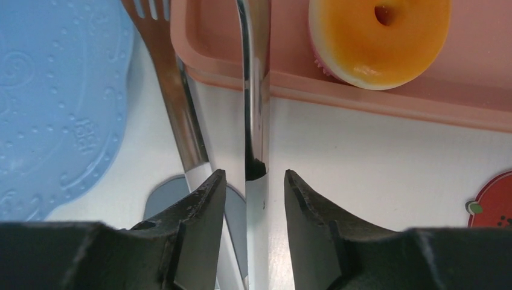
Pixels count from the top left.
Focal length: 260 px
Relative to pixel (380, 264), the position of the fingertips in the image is higher.
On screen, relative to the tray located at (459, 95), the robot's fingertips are lower.
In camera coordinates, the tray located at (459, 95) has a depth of 15.4 centimeters.
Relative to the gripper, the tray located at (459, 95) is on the right.
